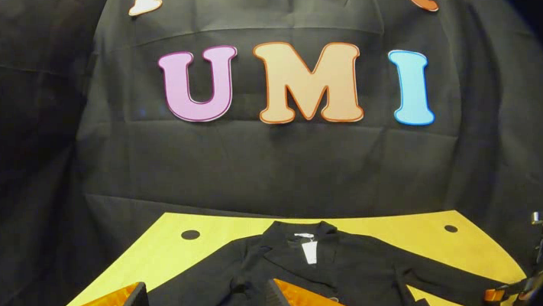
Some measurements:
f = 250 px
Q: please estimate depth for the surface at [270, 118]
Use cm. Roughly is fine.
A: 75 cm.
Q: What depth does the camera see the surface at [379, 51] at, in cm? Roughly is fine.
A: 68 cm.
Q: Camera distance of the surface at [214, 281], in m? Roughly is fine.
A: 0.38 m.
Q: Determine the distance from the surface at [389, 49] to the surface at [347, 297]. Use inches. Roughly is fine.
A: 31 in.
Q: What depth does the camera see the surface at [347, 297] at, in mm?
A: 355 mm.
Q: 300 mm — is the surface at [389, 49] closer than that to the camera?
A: No.
